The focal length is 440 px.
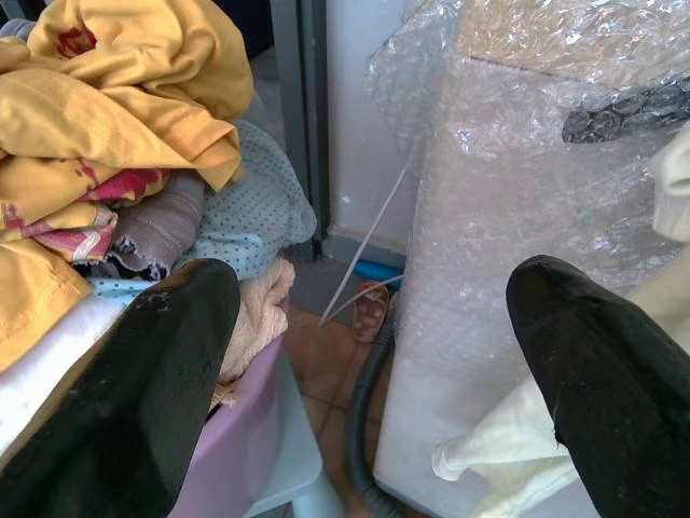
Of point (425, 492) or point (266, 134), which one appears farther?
point (425, 492)

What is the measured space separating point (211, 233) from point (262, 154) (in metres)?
0.146

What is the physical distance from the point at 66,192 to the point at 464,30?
0.212 metres

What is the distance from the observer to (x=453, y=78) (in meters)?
0.216

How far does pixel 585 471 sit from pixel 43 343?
10.18 inches

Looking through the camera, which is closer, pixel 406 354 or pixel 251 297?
pixel 251 297

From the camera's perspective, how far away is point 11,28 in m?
0.324

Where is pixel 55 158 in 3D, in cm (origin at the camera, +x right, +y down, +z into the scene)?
(-15.2, -5.3, 22.5)

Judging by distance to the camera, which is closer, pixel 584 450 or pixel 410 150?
pixel 584 450

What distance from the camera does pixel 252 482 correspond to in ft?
1.592

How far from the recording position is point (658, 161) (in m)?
0.187

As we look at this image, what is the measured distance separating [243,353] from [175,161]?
0.441ft

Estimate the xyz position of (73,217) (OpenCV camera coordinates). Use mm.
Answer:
(-146, -22, 230)

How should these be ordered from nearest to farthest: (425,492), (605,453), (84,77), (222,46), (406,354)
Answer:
(605,453) < (84,77) < (222,46) < (406,354) < (425,492)

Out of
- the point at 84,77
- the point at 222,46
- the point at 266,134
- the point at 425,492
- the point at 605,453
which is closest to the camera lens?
the point at 605,453

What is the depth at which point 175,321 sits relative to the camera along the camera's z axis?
70 millimetres

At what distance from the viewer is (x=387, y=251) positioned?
3.402 ft

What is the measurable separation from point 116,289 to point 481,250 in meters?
0.210

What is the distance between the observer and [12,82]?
0.209 meters

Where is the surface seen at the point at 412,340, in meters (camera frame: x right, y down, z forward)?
(0.050, 0.064, 0.346)

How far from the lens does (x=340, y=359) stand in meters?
0.970

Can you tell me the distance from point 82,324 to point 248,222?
0.414 feet

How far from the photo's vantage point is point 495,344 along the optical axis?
0.290 metres
